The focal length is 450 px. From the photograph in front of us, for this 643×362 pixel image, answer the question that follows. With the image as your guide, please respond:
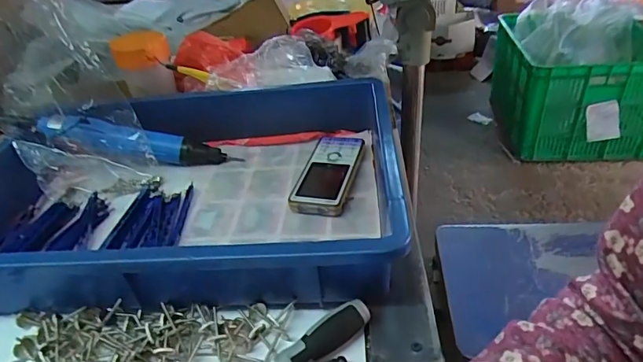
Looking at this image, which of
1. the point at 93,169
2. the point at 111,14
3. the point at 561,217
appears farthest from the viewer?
the point at 561,217

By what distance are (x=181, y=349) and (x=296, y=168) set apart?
0.249 meters

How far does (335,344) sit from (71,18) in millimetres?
759

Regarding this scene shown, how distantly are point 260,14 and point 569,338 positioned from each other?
0.713m

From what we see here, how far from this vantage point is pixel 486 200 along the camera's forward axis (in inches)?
62.30

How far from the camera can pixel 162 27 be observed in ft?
2.637

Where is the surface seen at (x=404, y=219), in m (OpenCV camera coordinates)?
(0.061, 0.028, 0.332)

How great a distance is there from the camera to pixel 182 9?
873 mm

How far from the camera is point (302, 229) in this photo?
442mm

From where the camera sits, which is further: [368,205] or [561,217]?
[561,217]

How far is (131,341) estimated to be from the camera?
0.343 metres

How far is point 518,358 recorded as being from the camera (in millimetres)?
259

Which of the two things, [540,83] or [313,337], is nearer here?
[313,337]

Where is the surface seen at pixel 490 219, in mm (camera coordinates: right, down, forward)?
(570, 128, 1517)

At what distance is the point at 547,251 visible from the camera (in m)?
1.151

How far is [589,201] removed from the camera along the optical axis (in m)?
1.492

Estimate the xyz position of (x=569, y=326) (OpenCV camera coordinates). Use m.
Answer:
(0.152, 0.089, 0.277)

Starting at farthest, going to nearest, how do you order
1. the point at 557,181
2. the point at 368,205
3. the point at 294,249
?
the point at 557,181, the point at 368,205, the point at 294,249

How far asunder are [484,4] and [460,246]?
74.54 inches

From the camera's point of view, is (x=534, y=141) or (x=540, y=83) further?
(x=534, y=141)

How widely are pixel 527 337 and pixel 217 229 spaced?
29.7 centimetres

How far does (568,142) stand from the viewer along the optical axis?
165.0 cm

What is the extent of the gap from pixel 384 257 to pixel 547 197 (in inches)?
55.03
